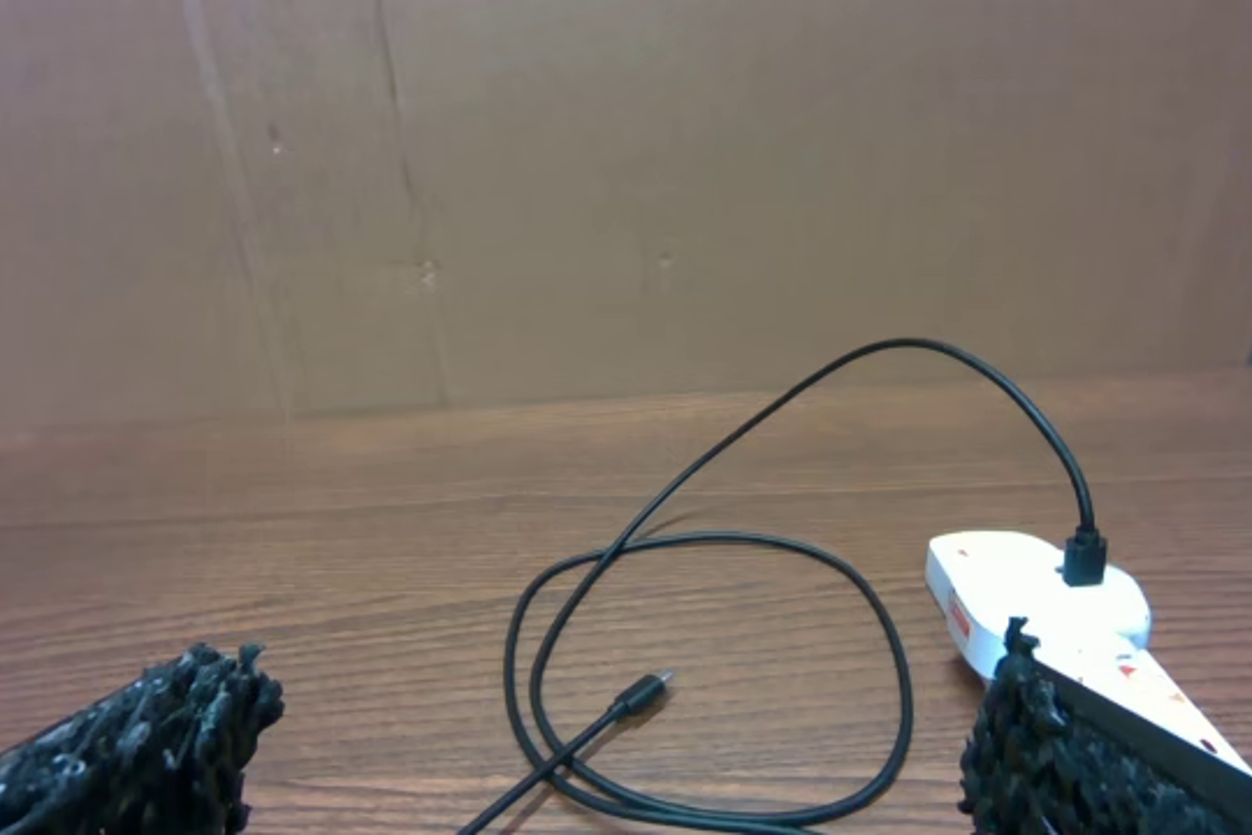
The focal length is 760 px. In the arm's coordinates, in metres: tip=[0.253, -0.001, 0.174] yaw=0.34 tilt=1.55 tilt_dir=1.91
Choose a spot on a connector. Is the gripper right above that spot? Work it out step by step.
Connector: pixel (1083, 564)
Spot straight below the gripper: below the picture
Offset right in the picture ≈ 0.168 m
Offset up in the picture ≈ 0.162 m
Picture right, in the arm's axes = (cos(yaw), sin(yaw)) = (cos(0.34), sin(0.34)) = (0.943, 0.333)
Picture up, in the arm's axes = (-sin(yaw), cos(yaw)) = (-0.333, 0.943)
Move = offset right × picture right + offset up × picture up = 0.168 × (0.943, 0.333) + 0.162 × (-0.333, 0.943) = (0.104, 0.209) m
Goal = tip + move = (0.253, -0.001) + (0.104, 0.209) = (0.357, 0.208) m
Length of the move = √(0.104² + 0.209²) = 0.233 m
Lined up (within 0.02 m)? 0.233 ≥ 0.02, so no
